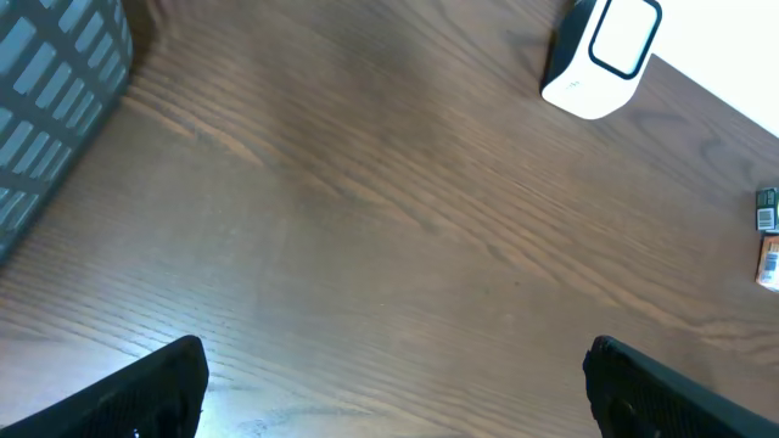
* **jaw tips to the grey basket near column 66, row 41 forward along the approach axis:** 14.9 cm
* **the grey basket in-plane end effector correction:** 16.7 cm to the left; 6.6 cm up
